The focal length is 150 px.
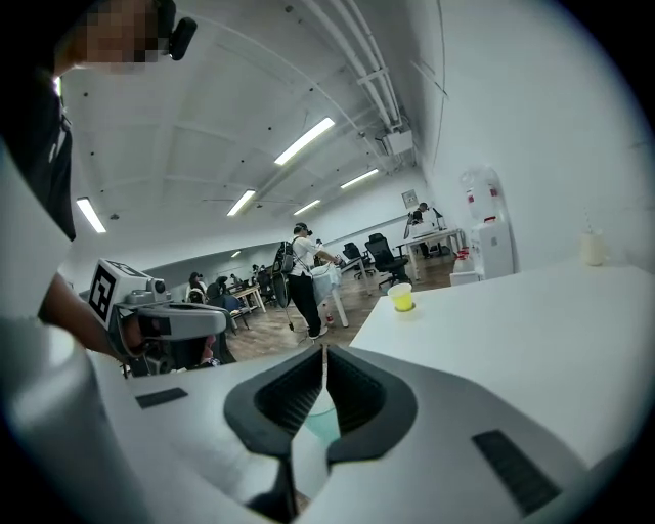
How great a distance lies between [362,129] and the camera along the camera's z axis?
2.483 metres

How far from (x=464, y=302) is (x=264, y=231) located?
17.939 ft

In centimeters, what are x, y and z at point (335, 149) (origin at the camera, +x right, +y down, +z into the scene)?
(16.5, -279.4, 321.5)

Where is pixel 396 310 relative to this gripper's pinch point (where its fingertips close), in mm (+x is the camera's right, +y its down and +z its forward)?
(222, 90, 347)

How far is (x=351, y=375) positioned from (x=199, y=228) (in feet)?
16.627

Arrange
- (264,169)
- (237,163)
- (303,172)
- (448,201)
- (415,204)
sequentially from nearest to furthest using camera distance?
(448,201)
(237,163)
(264,169)
(303,172)
(415,204)

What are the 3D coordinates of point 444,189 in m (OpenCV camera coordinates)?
(2.278, -1.485, 2.424)

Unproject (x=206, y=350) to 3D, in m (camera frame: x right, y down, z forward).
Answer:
(-0.166, 0.116, 0.161)

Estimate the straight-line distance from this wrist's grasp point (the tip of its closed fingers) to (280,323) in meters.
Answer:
3.084

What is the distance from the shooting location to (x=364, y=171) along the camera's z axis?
4.382 meters

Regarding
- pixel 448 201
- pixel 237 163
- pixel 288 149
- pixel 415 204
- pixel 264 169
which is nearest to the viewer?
pixel 288 149

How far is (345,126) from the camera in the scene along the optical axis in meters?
2.426

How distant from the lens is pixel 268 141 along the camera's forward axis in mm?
2451

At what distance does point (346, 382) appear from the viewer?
0.279 feet

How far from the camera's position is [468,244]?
1.957m

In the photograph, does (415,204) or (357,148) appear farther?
(415,204)

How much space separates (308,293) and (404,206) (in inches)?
182.30

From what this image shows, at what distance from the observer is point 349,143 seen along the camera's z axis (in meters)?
3.118

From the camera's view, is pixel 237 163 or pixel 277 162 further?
pixel 237 163

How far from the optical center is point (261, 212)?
4979 mm

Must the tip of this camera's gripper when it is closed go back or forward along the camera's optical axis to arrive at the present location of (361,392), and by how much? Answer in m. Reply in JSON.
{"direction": "back", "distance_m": 0.030}

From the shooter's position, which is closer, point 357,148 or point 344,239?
point 357,148

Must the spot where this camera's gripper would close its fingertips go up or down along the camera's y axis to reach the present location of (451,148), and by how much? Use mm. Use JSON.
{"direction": "up", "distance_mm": 1497}

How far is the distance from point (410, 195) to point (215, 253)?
6.389m

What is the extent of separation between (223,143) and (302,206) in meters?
3.223

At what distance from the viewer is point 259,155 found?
8.904ft

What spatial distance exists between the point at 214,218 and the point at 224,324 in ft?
16.839
